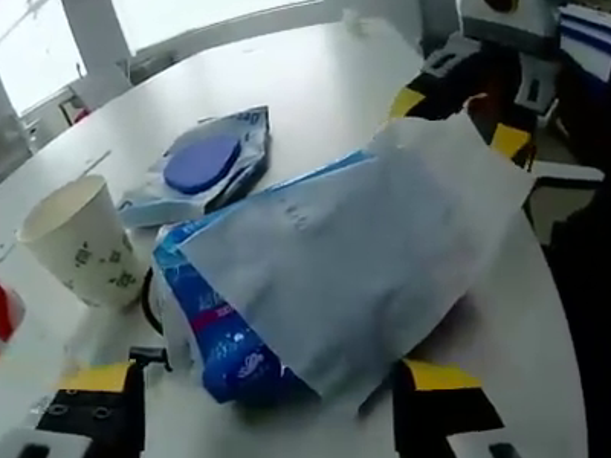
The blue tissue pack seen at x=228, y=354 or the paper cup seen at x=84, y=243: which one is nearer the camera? The blue tissue pack
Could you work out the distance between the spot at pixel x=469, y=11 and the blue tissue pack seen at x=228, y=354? 267 mm
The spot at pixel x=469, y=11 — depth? 178 mm
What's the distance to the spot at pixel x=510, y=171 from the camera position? 128 mm
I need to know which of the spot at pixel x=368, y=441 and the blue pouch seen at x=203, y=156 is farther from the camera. The blue pouch seen at x=203, y=156
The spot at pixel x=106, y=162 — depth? 460 mm
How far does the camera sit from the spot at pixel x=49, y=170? 561 mm
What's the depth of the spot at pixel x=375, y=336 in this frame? 123 mm
